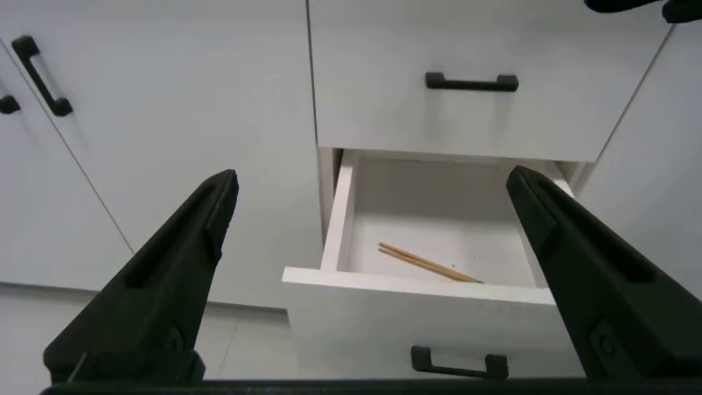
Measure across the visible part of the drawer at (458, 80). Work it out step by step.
Physical size: about 37.5 cm
Opposite edges: (315, 80), (640, 80)
Apparent size = 640 - 315 = 325 px
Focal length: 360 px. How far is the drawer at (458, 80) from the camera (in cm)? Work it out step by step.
Distance from the camera = focal length * physical size / apparent size = 360 * 37.5 / 325 = 41.5 cm
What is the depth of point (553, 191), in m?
0.11
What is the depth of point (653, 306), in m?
0.07
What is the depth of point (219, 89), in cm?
45.8
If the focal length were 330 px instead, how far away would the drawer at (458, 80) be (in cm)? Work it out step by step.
Distance from the camera = focal length * physical size / apparent size = 330 * 37.5 / 325 = 38.1 cm
